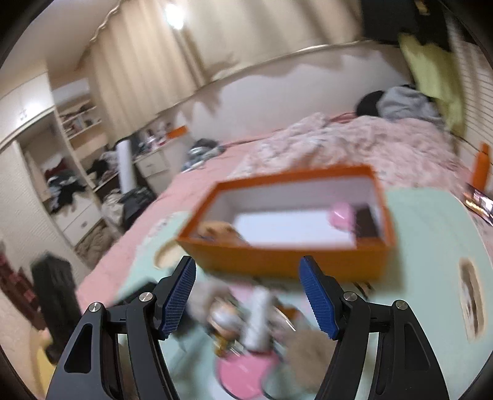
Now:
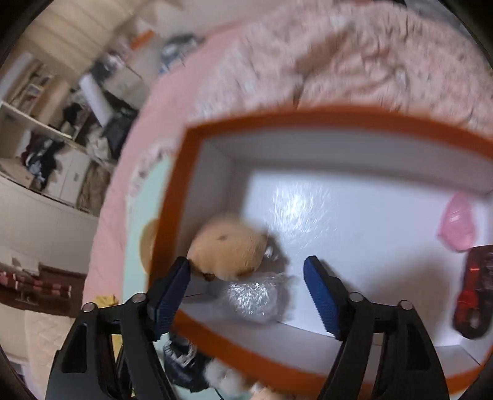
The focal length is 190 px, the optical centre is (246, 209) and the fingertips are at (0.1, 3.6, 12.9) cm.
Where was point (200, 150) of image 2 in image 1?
[216, 198]
